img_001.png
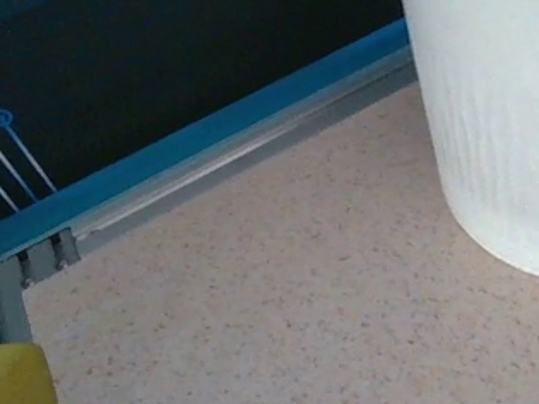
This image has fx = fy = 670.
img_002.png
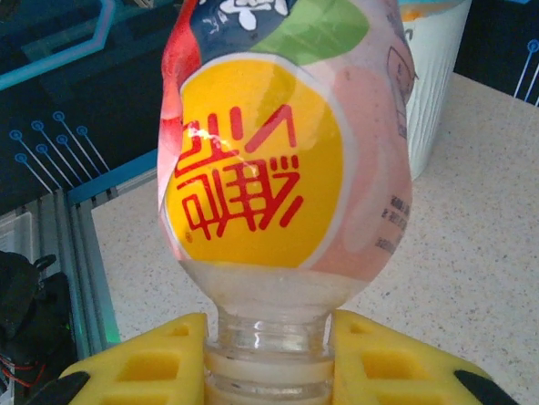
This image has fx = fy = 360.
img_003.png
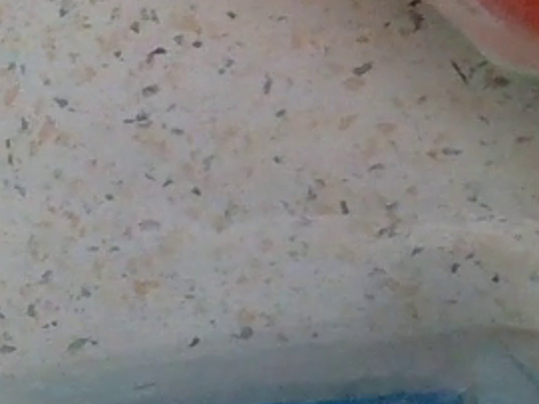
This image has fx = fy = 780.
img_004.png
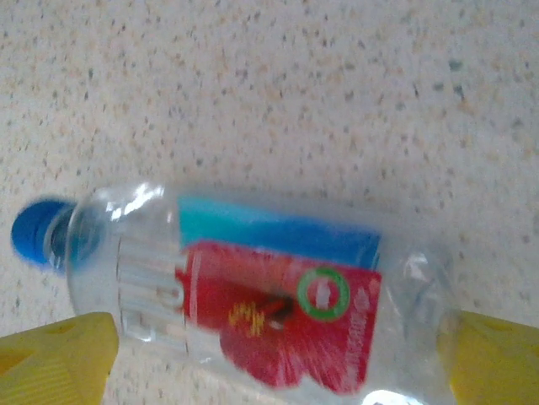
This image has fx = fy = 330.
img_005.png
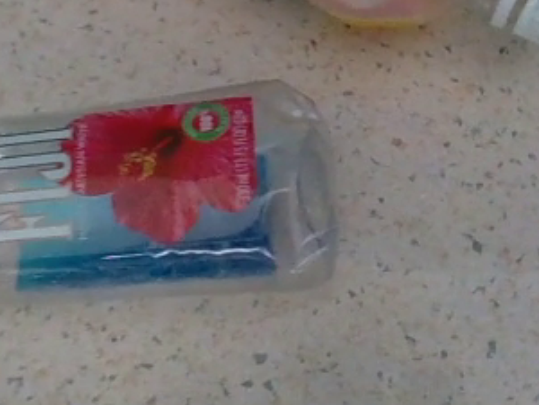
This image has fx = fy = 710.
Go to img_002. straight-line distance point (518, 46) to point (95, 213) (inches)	28.6
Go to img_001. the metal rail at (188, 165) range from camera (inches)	25.5
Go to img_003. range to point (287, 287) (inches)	5.8
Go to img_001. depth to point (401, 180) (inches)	21.6
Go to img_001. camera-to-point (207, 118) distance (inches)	26.4
